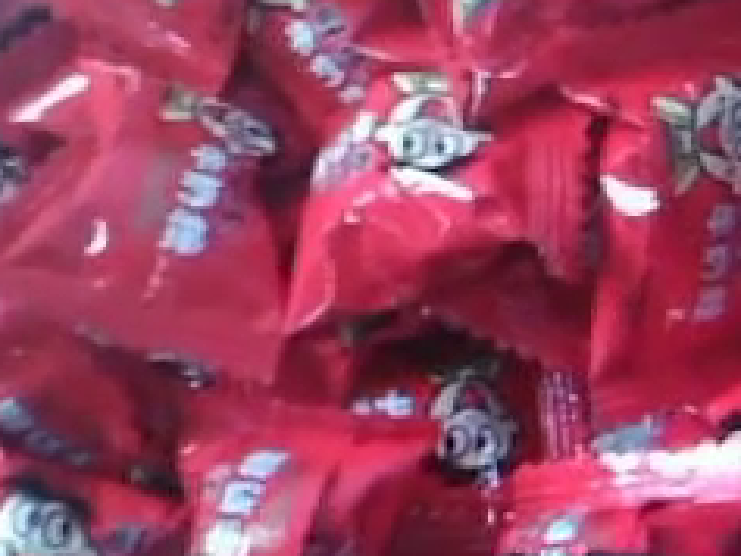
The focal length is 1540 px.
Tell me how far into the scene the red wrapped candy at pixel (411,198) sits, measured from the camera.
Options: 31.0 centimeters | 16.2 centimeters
16.2 centimeters

